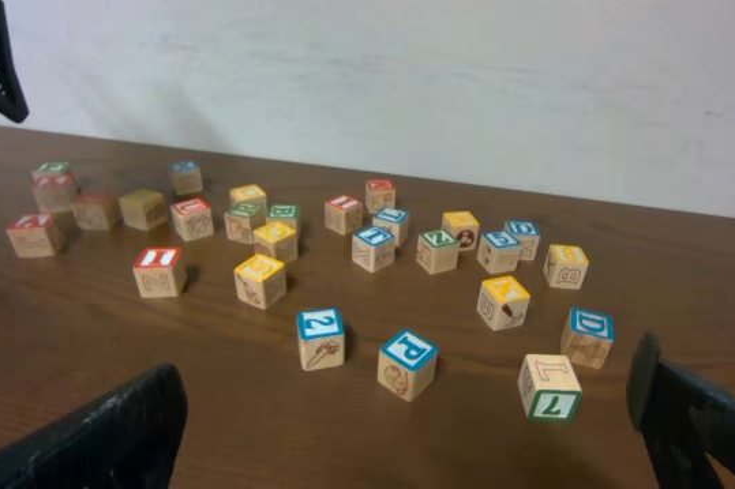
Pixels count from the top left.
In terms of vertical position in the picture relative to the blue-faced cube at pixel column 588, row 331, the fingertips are further down.
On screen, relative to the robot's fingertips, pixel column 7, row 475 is lower.
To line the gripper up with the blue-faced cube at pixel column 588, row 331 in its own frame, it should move 13.5 cm right and 12.4 cm down.
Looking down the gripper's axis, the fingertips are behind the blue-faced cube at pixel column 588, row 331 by 19.8 cm.
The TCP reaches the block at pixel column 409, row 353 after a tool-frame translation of 0.3 cm right, 11.8 cm down and 16.4 cm forward.
